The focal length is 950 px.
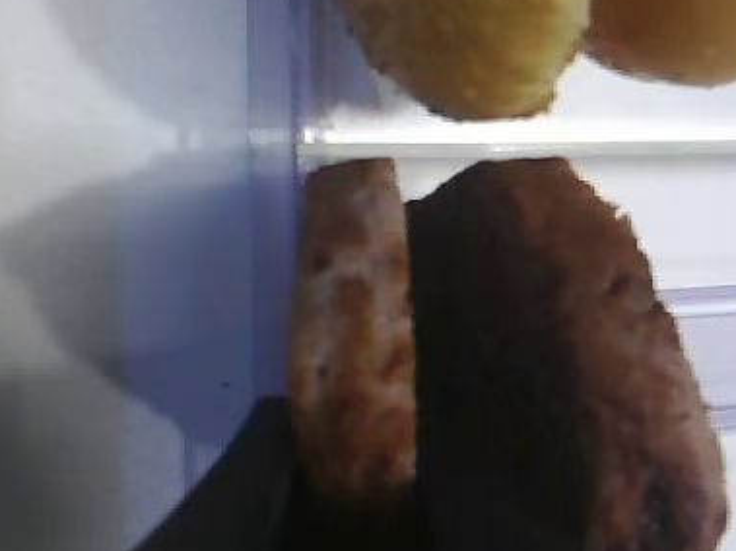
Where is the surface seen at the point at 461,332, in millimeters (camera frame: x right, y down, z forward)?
(14, 9, 144)

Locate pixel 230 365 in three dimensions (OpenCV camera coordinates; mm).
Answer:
(-27, 18, 189)

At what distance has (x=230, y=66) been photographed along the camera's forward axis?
181 mm

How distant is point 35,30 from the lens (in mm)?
169

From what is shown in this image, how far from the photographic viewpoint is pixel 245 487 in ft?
0.30

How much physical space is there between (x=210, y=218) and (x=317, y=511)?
95 millimetres

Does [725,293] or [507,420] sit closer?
[507,420]

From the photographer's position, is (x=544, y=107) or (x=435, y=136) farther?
(x=435, y=136)

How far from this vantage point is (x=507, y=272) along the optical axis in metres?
0.13

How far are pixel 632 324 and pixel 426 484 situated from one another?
1.41 inches

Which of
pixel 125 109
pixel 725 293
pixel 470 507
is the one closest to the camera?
pixel 470 507

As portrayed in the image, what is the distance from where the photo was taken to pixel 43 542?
0.18 m

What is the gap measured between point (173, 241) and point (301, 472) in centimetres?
9.1

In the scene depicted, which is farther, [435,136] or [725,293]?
[725,293]

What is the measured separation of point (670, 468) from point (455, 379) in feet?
0.14

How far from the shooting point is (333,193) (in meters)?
0.12

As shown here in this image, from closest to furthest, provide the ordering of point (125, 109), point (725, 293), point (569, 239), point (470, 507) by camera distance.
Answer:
point (470, 507) < point (569, 239) < point (125, 109) < point (725, 293)

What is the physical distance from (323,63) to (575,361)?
0.09 m

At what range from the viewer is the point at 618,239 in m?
0.12

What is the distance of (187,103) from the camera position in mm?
179

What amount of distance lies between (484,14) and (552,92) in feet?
0.06

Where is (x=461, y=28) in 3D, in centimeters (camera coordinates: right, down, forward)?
(1.1, -3.0, 11.4)

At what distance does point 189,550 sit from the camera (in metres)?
0.08
